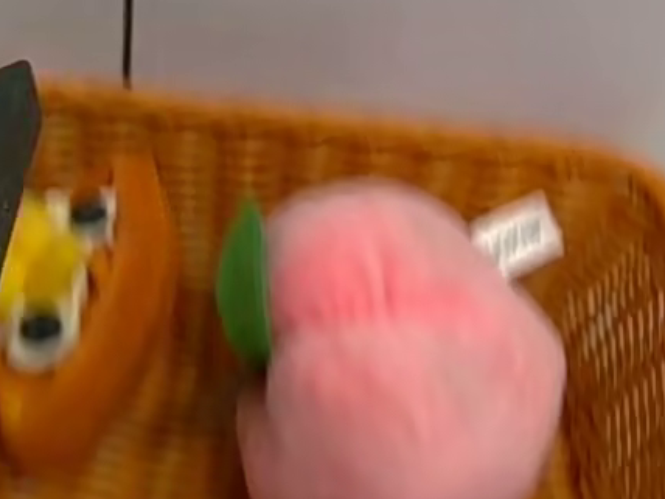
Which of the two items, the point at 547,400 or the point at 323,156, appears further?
the point at 323,156

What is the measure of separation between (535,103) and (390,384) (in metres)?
0.15

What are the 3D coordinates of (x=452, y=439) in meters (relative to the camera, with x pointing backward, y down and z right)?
(-0.281, 0.051, 0.033)

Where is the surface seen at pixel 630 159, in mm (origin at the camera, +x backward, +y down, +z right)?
(-380, -34, 112)

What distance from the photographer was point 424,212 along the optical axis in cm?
32.4

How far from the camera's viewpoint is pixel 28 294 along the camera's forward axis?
1.036ft

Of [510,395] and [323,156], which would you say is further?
[323,156]

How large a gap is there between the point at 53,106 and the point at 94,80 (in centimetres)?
1.9

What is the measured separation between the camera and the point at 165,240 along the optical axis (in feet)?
1.15

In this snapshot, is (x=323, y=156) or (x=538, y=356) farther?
(x=323, y=156)

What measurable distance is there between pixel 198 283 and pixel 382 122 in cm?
9.8

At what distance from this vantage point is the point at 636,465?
13.71 inches

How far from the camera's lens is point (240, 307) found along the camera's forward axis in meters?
0.31

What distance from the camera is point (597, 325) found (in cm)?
38.7

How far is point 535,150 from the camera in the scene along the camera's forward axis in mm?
378

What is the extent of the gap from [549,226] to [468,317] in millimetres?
92

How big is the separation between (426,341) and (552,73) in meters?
0.14

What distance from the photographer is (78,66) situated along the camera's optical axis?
36.6 centimetres

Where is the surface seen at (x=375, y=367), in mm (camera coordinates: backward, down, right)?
(-280, 31, 12)

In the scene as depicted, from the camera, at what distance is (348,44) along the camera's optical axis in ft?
1.19

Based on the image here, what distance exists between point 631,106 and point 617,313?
7.9 centimetres
